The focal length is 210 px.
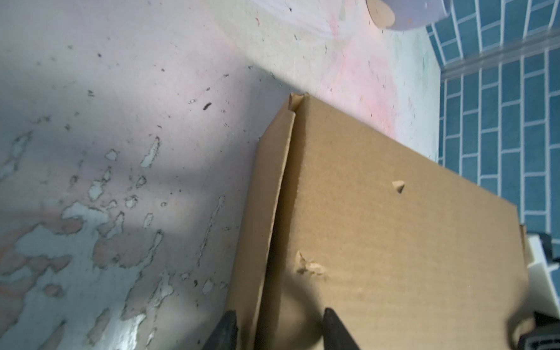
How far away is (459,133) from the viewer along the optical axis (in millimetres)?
696

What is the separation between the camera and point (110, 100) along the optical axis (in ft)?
0.319

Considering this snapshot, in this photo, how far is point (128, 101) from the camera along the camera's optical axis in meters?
0.102

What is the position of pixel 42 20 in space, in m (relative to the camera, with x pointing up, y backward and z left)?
(0.055, -0.085, 0.090)

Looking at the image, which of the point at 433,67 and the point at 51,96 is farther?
the point at 433,67

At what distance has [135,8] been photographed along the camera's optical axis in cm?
10.7

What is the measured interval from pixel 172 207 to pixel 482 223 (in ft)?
0.837

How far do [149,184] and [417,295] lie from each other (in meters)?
0.169

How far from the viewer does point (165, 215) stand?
110 millimetres

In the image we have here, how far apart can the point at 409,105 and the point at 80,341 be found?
528 mm

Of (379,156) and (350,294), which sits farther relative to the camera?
(379,156)

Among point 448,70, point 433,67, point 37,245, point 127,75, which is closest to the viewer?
point 37,245

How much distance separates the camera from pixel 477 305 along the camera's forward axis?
0.538 feet

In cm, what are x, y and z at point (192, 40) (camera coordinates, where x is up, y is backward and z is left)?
(7.0, -12.5, 5.0)

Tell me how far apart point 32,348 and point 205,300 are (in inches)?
2.70

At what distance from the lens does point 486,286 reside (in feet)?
0.576

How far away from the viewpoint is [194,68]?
4.92 inches

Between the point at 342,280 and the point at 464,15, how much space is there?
2.487 feet

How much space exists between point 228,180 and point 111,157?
6.0 cm

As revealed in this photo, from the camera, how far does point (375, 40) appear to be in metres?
0.316

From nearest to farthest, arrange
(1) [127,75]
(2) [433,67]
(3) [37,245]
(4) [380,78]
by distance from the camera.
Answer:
(3) [37,245] → (1) [127,75] → (4) [380,78] → (2) [433,67]

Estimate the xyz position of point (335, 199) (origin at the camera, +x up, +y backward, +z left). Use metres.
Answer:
(-0.013, -0.111, -0.029)

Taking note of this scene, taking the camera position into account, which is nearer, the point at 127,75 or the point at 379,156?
the point at 127,75
